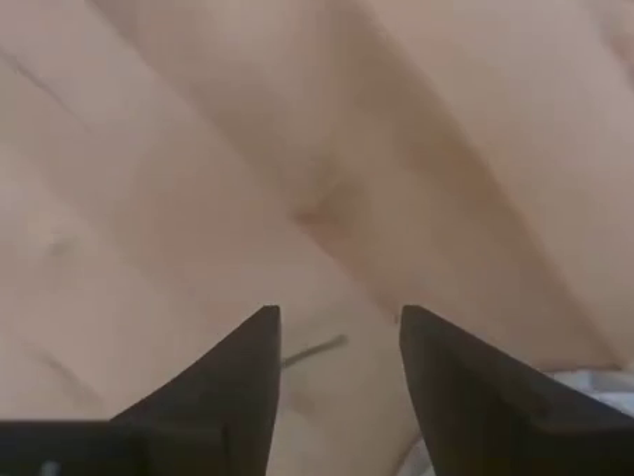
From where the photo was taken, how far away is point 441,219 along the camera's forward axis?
5.32 inches

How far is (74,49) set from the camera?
12.0 centimetres

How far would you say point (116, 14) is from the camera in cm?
11.7

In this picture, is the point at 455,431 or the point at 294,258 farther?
the point at 294,258

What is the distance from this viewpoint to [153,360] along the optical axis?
153 mm

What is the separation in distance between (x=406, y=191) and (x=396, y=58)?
0.119 ft

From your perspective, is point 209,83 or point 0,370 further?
point 0,370

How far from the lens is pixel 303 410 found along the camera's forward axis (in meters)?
0.160

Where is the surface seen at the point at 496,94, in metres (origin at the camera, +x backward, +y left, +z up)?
(-0.123, -0.048, 0.039)

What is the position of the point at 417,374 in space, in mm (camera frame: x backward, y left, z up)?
(-94, -21, -28)

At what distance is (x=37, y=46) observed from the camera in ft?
0.392

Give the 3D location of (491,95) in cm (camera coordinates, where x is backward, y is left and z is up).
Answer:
(-12.3, -4.7, 3.8)

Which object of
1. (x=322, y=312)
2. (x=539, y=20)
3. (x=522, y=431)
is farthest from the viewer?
(x=322, y=312)

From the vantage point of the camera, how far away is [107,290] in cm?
14.4

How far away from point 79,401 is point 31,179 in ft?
0.267

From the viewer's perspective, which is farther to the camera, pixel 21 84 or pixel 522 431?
pixel 21 84

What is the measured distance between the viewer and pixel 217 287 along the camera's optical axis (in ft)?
0.471

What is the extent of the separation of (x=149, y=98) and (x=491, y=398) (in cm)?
11.1

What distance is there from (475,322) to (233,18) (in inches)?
4.53

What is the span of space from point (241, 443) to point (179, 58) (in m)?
0.099

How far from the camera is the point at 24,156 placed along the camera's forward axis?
0.425 ft

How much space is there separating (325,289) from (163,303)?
53 millimetres

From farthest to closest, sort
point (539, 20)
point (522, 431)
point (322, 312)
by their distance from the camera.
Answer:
point (322, 312) > point (539, 20) > point (522, 431)
